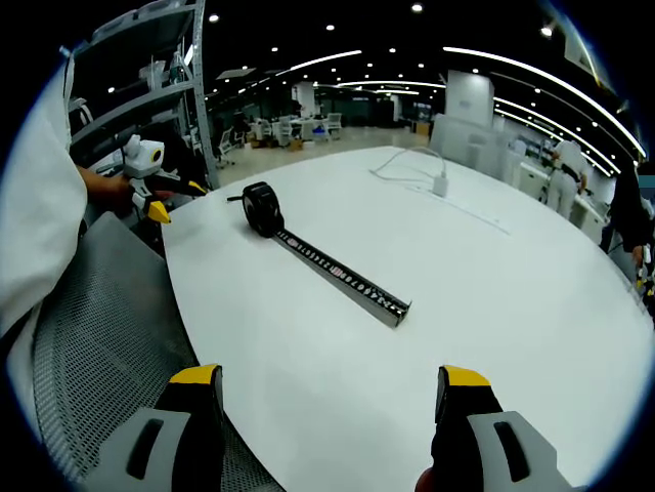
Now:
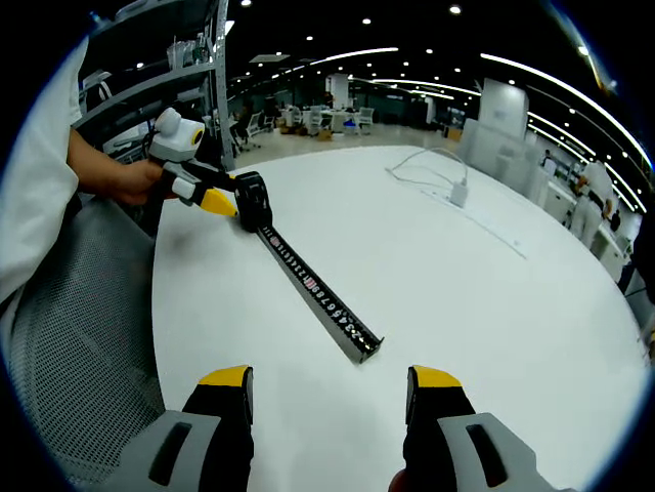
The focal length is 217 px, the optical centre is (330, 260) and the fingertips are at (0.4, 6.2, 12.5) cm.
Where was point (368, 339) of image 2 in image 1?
[398, 306]
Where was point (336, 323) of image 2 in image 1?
[369, 298]
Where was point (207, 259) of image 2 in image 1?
[228, 266]
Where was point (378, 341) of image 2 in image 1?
[406, 306]
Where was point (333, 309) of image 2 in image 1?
[362, 288]
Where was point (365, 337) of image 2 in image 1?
[396, 305]
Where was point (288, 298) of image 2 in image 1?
[318, 288]
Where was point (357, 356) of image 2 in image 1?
[392, 320]
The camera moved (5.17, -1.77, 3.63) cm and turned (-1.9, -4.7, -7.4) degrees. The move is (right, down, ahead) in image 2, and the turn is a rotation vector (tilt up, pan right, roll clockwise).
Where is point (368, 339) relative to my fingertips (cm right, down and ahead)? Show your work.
Same point in image 1: (398, 306)
Lens distortion: small
Corrected for the turn = (398, 306) rotated by (1.9, 4.7, 7.4) degrees = (411, 309)
Disparity in x = 411 − 368 = 43 px
Pixels from centre = 411 − 330 = 81 px
Depth = (focal length × move right − pixels from centre × move ahead) / disparity = (217 × 5.17 − 81 × 3.63) / 43 = (1121.89 − 294.03) / 43 = 827.86 / 43 = 19.3 cm
Right of the camera ≈ 3.6 cm
Down from the camera ≈ 7.3 cm
Offset = (right, down, depth) − fingertips = (3.6, 7.3, 19.3) − (0.4, 6.2, 12.5) = (3.2, 1.1, 6.8) cm
Between the fingers? no
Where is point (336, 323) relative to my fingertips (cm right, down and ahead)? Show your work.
Same point in image 1: (369, 298)
Lens distortion: small
Corrected for the turn = (369, 298) rotated by (1.9, 4.7, 7.4) degrees = (383, 297)
Disparity in x = 383 − 336 = 47 px
Pixels from centre = 383 − 330 = 53 px
Depth = (focal length × move right − pixels from centre × move ahead) / disparity = (217 × 5.17 − 53 × 3.63) / 47 = (1121.89 − 192.39) / 47 = 929.5 / 47 = 19.8 cm
Right of the camera = (x − centre x) × depth / focal length = (336 − 330) × 19.8 / 217 = 0.5 cm
Down from the camera = (y − centre y) × depth / focal length = (323 − 260) × 19.8 / 217 = 5.7 cm
Offset = (right, down, depth) − fingertips = (0.5, 5.7, 19.8) − (0.4, 6.2, 12.5) = (0.1, -0.5, 7.3) cm
Between the fingers? no
